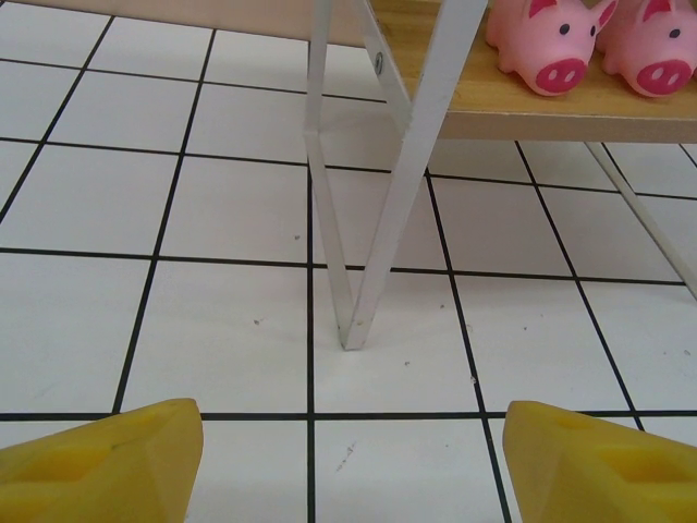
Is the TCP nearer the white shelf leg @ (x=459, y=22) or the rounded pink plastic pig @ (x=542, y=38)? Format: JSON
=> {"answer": "white shelf leg"}
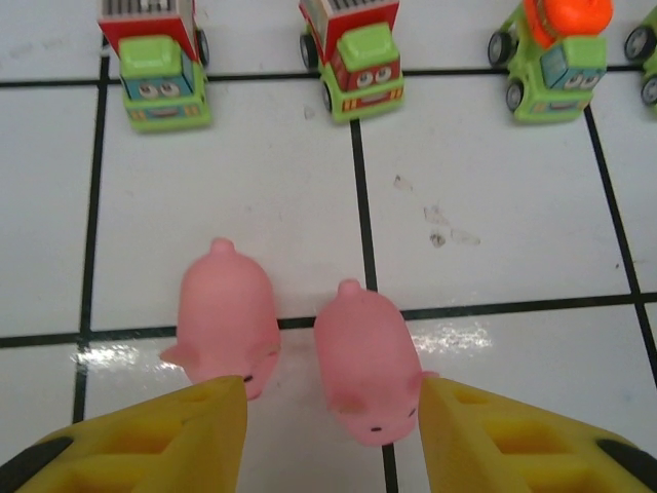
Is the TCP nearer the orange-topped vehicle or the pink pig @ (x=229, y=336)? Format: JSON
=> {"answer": "pink pig"}
